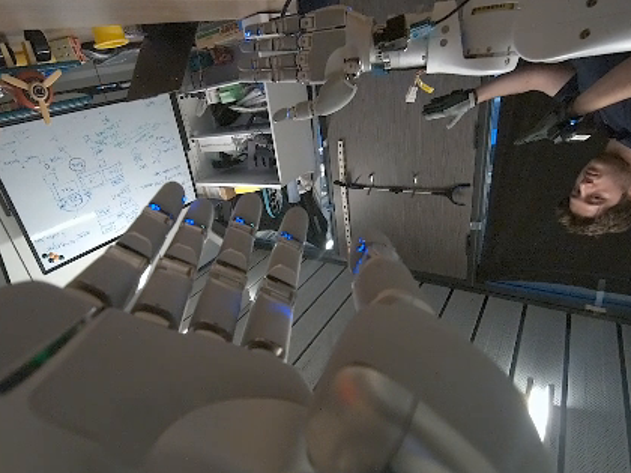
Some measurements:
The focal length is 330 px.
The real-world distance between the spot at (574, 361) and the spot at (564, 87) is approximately 4.1 ft.
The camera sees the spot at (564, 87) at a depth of 5.0 ft.
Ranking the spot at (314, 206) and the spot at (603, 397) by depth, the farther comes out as the spot at (314, 206).
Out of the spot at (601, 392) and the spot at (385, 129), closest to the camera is the spot at (601, 392).
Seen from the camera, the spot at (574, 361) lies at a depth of 6.2 ft.
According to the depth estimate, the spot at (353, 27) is 1.6 ft from the camera.
